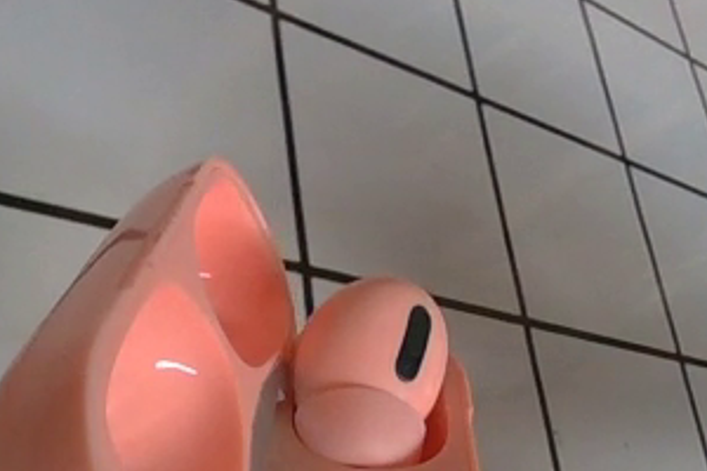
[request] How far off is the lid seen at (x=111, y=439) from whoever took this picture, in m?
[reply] The lid seen at (x=111, y=439) appears at a camera distance of 0.059 m.
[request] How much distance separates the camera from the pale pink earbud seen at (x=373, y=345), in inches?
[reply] In this image, the depth of the pale pink earbud seen at (x=373, y=345) is roughly 3.4 in.
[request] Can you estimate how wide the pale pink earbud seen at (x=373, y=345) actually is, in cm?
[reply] Edge to edge, the pale pink earbud seen at (x=373, y=345) spans 1.5 cm.
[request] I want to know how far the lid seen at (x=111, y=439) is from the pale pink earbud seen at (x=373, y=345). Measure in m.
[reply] A straight line from the lid seen at (x=111, y=439) to the pale pink earbud seen at (x=373, y=345) would be 0.034 m long.
